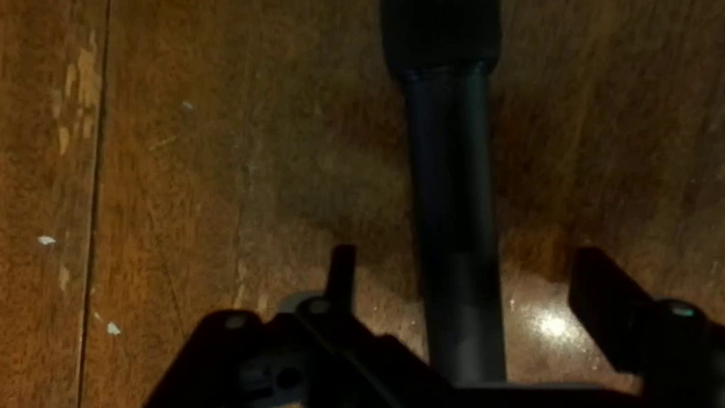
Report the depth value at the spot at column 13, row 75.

roughly 17.5 cm

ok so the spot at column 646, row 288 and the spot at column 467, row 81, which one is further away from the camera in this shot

the spot at column 646, row 288

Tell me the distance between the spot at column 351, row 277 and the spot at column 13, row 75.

roughly 13.8 cm

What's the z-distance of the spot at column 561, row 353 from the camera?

roughly 17.8 cm

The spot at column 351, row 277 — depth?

roughly 13.7 cm

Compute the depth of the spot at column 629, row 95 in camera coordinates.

roughly 16.3 cm

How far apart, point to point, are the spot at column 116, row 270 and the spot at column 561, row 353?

roughly 16.2 cm

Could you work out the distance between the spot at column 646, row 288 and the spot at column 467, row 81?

roughly 9.7 cm

